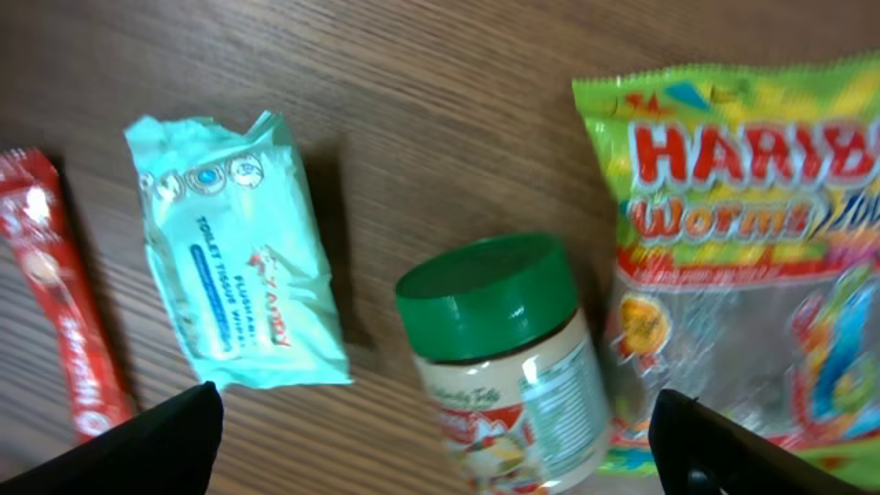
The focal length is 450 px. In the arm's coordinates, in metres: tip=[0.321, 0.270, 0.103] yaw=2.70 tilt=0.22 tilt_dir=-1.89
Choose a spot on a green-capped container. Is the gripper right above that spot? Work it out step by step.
Green-capped container: at (487, 297)
Where the gripper would land: (441, 319)
Error right in the picture ≈ 0.014 m
Error up in the picture ≈ 0.008 m
Picture right, in the arm's axes = (cos(yaw), sin(yaw)) = (cos(2.70), sin(2.70)) = (-0.904, 0.427)
Picture up, in the arm's axes = (-sin(yaw), cos(yaw)) = (-0.427, -0.904)
Move = error right × picture right + error up × picture up = 0.014 × (-0.904, 0.427) + 0.008 × (-0.427, -0.904) = (-0.016, -0.001) m
Goal = tip + move = (0.321, 0.270) + (-0.016, -0.001) = (0.305, 0.269) m
Distance to move = √((-0.016)² + (-0.001)²) = 0.016 m
Lined up (within 0.02 m)? 0.016 < 0.02, so yes
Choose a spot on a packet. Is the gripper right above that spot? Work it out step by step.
Packet: at (237, 259)
Where the gripper would land: (441, 319)
Error right in the picture ≈ -0.087 m
Error up in the picture ≈ 0.010 m
Picture right, in the arm's axes = (cos(yaw), sin(yaw)) = (cos(2.70), sin(2.70)) = (-0.904, 0.427)
Picture up, in the arm's axes = (-sin(yaw), cos(yaw)) = (-0.427, -0.904)
Move = error right × picture right + error up × picture up = -0.087 × (-0.904, 0.427) + 0.010 × (-0.427, -0.904) = (0.074, -0.046) m
Goal = tip + move = (0.321, 0.270) + (0.074, -0.046) = (0.395, 0.224) m
Distance to move = √(0.074² + (-0.046)²) = 0.087 m
Lined up (within 0.02 m)? 0.087 ≥ 0.02, so no
